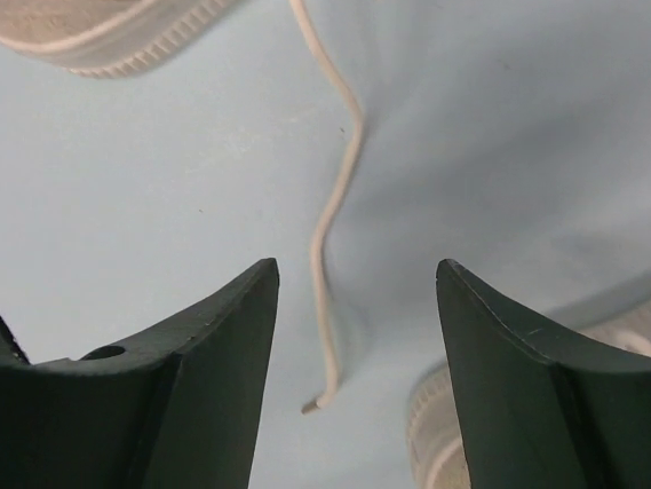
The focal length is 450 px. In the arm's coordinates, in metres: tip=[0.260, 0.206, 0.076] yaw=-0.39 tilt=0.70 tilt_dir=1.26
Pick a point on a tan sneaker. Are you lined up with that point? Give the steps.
Tan sneaker: at (94, 7)
Spot straight below the gripper: (366, 228)
Gap right in the image ≈ -0.083 m
Gap up in the image ≈ 0.084 m
Image right, in the arm's axes = (cos(yaw), sin(yaw)) = (cos(-0.39), sin(-0.39)) = (0.925, -0.380)
Image up, in the arm's axes = (-sin(yaw), cos(yaw)) = (0.380, 0.925)
Move = gap right * image right + gap up * image up = -0.083 * (0.925, -0.380) + 0.084 * (0.380, 0.925) = (-0.045, 0.109) m
Goal = tip + move = (0.260, 0.206) + (-0.045, 0.109) = (0.215, 0.315) m
Distance to move = sqrt((-0.045)^2 + 0.109^2) = 0.118 m
Lined up (within 0.02 m)? 0.118 >= 0.02, so no
